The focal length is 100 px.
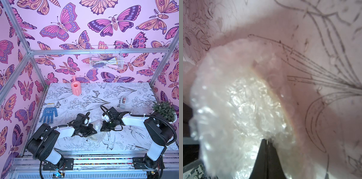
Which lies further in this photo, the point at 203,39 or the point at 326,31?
the point at 203,39

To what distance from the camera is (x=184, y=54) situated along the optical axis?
21.8 cm

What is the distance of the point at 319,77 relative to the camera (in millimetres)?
61

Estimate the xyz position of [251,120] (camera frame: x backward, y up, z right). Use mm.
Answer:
(-85, -25, -19)

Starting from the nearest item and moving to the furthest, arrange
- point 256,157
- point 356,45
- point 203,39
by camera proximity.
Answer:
1. point 356,45
2. point 256,157
3. point 203,39

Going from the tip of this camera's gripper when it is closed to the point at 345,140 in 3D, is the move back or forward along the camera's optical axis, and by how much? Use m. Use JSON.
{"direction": "back", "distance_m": 0.031}

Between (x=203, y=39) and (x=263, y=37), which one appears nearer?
(x=263, y=37)

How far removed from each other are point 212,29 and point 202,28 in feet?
0.091

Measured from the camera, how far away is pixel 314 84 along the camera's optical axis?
0.212 ft

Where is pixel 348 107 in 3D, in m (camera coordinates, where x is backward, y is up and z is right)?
(-0.058, -0.009, 0.041)

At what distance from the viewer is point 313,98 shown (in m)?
0.068

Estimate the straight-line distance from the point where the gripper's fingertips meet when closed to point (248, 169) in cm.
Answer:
3.4

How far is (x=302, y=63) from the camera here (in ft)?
0.210

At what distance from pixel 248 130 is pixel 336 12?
9.4cm

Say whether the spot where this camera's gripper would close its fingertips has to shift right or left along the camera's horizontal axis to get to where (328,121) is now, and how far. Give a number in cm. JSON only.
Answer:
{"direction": "right", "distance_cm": 4.1}

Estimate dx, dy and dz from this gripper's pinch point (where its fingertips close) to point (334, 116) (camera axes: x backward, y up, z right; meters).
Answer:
(0.032, 0.034, 0.043)

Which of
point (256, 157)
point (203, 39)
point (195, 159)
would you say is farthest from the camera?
point (203, 39)

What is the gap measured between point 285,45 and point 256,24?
0.096ft

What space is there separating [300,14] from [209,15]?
10.8 centimetres

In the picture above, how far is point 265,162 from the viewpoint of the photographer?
68mm

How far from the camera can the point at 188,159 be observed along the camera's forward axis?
0.336 feet

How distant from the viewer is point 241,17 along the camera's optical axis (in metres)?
0.081

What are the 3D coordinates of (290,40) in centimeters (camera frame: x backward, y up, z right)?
(-6.4, 2.9, 1.1)

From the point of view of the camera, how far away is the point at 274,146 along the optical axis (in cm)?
8.0

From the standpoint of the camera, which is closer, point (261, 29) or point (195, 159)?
point (261, 29)

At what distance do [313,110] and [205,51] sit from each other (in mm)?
163
